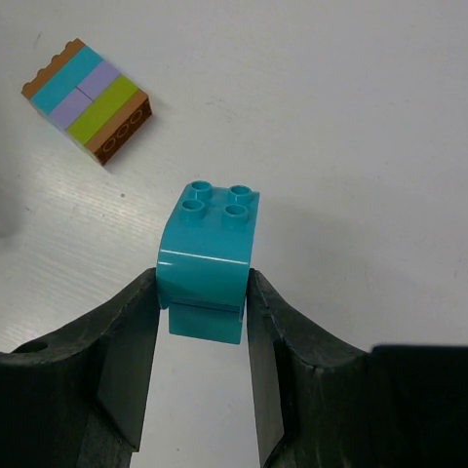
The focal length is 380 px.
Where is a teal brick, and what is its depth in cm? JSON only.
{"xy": [209, 245], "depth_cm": 14.0}
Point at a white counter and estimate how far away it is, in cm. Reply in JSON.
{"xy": [365, 146], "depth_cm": 33.0}
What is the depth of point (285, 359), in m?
0.069
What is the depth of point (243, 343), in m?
0.300
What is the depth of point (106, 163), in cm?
31.8
